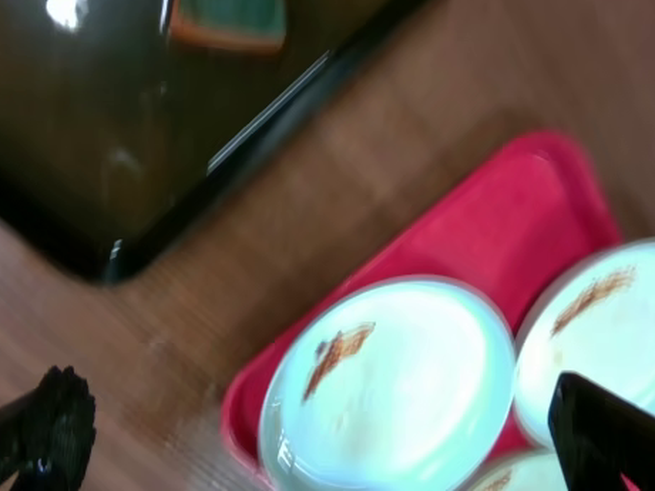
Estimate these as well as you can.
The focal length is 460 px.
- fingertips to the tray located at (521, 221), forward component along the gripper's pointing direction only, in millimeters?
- about 222 mm
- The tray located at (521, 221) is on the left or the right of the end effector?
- right
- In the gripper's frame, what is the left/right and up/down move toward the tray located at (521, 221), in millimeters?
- right by 140 mm; down by 59 mm
